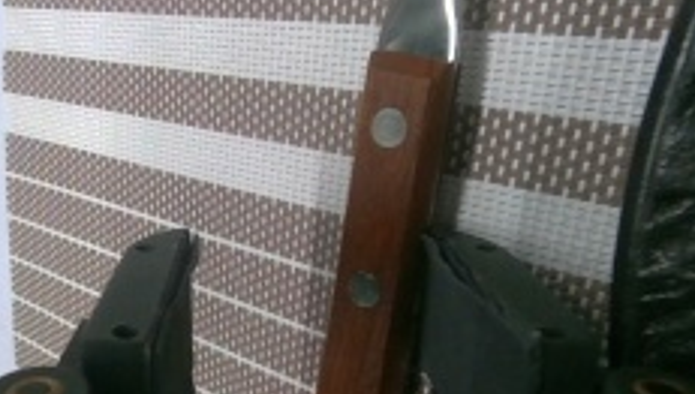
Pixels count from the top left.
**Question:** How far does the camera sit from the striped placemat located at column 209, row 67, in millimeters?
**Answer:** 134 mm

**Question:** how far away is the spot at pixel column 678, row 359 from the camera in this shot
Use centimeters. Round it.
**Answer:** 7 cm

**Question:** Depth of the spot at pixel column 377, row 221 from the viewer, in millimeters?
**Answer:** 105 mm

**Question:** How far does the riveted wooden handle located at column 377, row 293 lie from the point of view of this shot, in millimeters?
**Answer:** 100 mm

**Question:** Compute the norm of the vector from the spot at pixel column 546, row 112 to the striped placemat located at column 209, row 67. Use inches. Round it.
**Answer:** 3 in

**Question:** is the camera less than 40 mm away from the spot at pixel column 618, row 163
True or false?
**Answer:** False

